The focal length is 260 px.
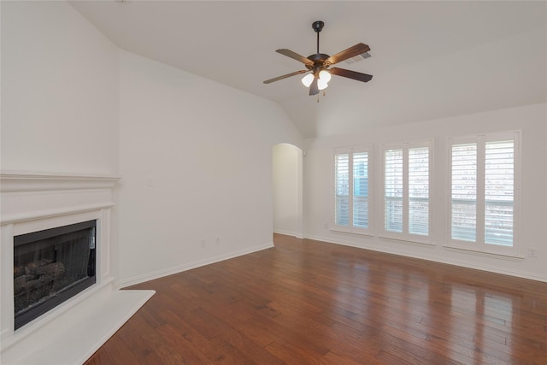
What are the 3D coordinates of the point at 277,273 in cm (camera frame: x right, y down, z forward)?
(6, 139, 391)

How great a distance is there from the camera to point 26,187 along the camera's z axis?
2.03 metres

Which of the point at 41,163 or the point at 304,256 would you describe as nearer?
the point at 41,163

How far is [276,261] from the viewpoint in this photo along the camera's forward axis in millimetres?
4484

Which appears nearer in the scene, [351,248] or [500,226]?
[500,226]

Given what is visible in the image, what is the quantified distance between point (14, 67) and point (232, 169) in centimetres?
310

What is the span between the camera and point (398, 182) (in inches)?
193

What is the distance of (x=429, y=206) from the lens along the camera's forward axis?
4562mm

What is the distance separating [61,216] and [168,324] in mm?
1447

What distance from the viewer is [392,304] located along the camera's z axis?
9.55 feet

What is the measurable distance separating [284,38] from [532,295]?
4346 millimetres

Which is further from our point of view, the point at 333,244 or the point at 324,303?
the point at 333,244

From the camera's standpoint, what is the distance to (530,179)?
144 inches

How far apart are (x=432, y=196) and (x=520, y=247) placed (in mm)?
1326

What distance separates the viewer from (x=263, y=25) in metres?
2.83

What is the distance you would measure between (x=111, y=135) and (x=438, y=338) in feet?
13.6

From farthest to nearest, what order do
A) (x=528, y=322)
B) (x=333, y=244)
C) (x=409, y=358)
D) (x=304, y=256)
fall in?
(x=333, y=244) > (x=304, y=256) > (x=528, y=322) > (x=409, y=358)

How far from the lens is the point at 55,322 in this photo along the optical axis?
2.27m

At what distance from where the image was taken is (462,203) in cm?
421

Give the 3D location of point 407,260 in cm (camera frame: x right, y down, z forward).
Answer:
(237, 138, 456)

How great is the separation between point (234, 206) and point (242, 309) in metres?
2.23

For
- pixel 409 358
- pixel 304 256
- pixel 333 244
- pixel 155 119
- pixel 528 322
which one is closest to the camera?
pixel 409 358

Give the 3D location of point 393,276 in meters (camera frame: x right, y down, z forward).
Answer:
(1.77, 1.38, 3.79)
